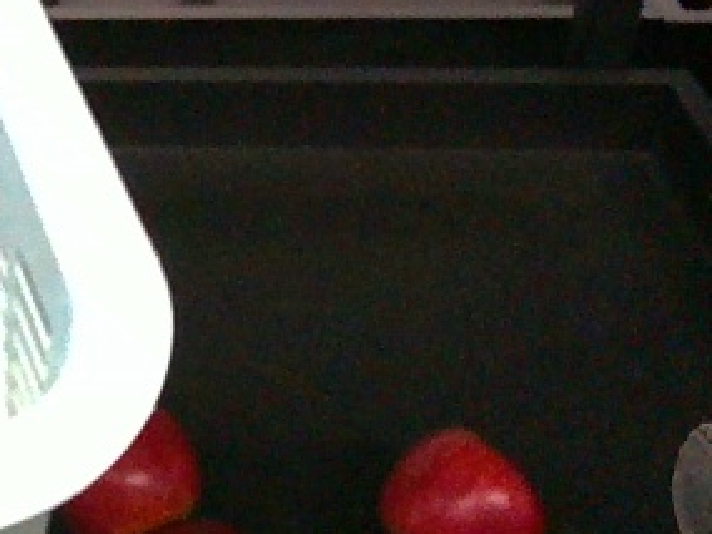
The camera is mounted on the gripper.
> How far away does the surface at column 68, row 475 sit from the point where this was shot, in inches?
6.2
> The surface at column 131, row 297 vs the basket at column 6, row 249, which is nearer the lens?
surface at column 131, row 297
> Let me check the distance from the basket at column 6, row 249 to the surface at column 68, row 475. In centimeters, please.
8.9
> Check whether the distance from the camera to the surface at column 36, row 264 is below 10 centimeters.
no
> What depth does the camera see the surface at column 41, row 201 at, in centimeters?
19.2
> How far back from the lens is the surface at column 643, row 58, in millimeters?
938
